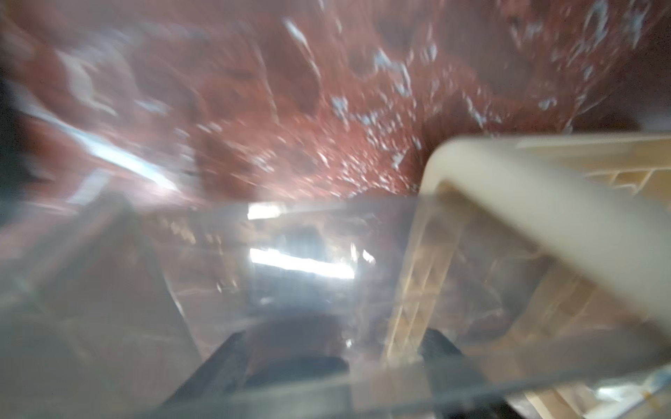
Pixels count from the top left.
Prompt: How far apart are the spot at (111,39) and the spot at (580,109) in real space, point to point?
Response: 19.9 centimeters

Prompt: How far does the camera sit from the spot at (291,187)?
Response: 11.1 centimeters

Prompt: How far is the spot at (334,89) from where the picture was taken?
Response: 9.4 centimeters

